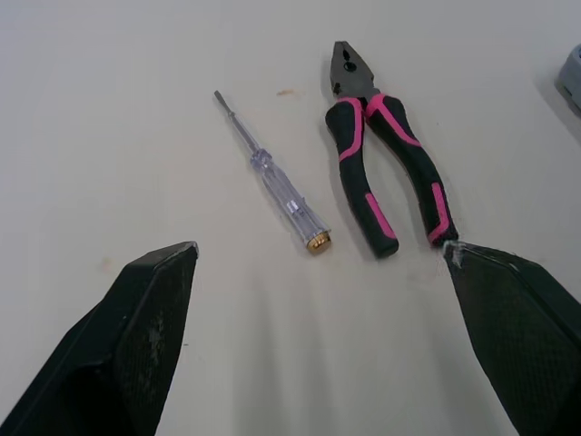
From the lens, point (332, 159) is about 21.1 centimeters away.
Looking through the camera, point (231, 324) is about 16.9 centimeters away.
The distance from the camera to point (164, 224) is 19.2 centimeters.
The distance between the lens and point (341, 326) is 16.9 centimeters.
